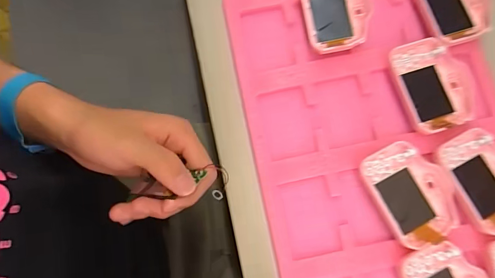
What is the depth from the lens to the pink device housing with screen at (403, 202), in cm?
31.1
